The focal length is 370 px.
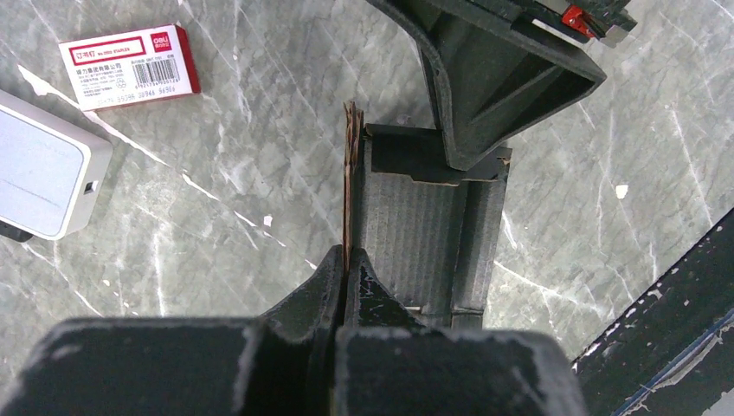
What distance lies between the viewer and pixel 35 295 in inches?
10.59

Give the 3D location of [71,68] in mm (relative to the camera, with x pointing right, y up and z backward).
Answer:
(-171, 82, -214)

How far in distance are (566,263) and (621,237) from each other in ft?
0.138

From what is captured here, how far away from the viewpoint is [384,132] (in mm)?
213

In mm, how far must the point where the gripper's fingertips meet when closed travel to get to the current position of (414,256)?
104

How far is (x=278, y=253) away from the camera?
0.865 ft

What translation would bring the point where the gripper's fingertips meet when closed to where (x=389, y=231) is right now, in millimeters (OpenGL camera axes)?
(21, 4, -91)

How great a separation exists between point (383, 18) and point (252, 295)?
0.678 ft

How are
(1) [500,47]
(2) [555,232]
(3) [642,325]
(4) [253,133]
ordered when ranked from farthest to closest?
1. (3) [642,325]
2. (2) [555,232]
3. (4) [253,133]
4. (1) [500,47]

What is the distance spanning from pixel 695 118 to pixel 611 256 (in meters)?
0.104

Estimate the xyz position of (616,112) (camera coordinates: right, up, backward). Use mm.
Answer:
(164, 64, -241)

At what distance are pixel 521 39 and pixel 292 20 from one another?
0.151 m

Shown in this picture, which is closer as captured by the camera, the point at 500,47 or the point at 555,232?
the point at 500,47

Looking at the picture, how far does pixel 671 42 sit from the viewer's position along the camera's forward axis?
0.231 m

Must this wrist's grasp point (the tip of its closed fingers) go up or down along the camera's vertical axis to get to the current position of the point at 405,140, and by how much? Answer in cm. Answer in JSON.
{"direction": "up", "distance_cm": 5.7}

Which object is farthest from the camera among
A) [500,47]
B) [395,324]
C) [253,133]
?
[253,133]

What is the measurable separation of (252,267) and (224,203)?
49mm

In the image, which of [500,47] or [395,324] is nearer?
[395,324]

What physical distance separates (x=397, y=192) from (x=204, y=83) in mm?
139

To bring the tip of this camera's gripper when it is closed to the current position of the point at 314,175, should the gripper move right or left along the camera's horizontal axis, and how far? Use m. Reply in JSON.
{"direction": "left", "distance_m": 0.028}

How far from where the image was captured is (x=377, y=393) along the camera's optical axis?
30mm

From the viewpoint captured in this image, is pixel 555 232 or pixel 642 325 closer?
pixel 555 232

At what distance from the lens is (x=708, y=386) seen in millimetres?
295

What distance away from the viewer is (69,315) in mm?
274

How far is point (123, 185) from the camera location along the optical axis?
249 millimetres

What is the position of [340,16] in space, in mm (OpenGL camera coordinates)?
(-15, 117, -224)

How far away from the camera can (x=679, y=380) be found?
292 millimetres
